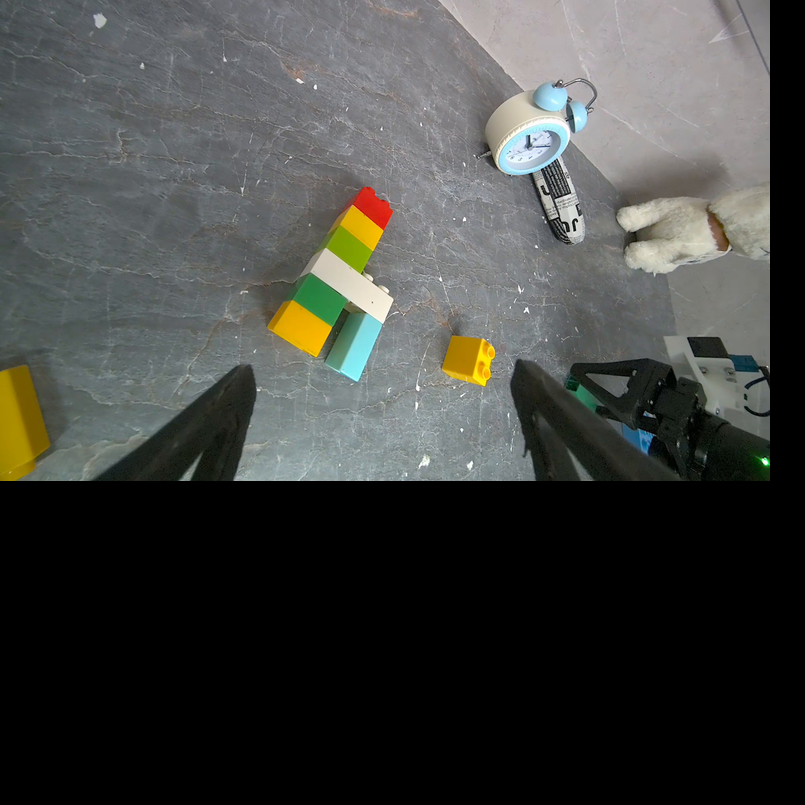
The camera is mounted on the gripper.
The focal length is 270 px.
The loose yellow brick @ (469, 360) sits 0.160 m from the gripper's fingertips.
